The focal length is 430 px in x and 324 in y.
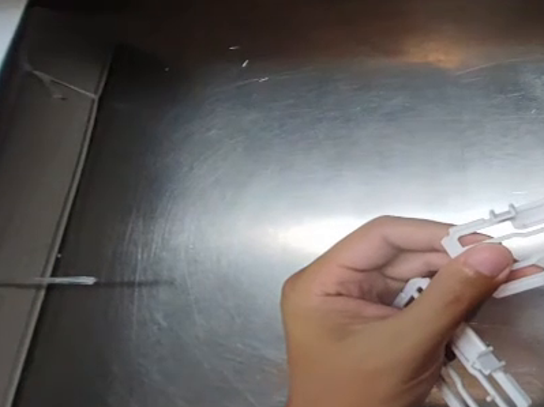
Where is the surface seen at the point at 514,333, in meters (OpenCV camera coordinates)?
(0.140, 0.117, 0.258)

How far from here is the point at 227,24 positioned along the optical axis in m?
0.436

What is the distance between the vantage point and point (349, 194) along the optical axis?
339 millimetres

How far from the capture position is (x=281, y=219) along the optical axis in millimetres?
364

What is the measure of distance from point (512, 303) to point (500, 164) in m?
0.128

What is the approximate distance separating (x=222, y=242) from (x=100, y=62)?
247 millimetres

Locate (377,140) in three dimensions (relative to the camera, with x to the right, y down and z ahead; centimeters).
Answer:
(6.8, -6.2, 33.7)

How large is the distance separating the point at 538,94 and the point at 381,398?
268 millimetres

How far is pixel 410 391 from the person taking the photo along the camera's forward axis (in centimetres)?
17.1

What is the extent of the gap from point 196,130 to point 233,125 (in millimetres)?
32

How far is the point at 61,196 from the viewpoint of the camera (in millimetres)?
459

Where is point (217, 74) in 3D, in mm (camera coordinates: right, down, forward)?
(-43, -143, 430)

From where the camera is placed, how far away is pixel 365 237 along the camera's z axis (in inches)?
7.38

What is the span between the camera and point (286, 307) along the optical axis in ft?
0.656

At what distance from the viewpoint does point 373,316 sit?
0.611 feet

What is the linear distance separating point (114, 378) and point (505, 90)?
38.5 centimetres

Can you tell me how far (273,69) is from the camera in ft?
1.324
